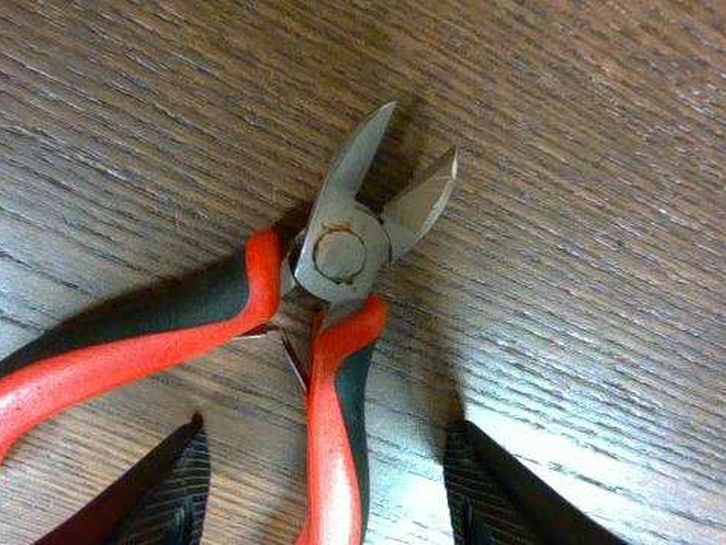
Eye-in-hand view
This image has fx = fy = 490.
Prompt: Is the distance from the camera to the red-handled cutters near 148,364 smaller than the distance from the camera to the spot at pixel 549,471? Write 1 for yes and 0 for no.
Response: 1

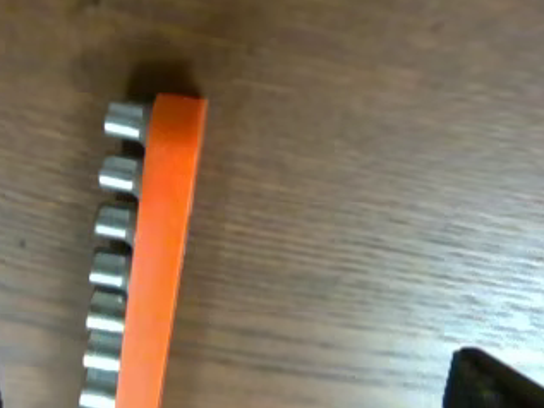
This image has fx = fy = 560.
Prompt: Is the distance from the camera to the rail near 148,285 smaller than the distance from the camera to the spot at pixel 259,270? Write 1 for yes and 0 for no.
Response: 1

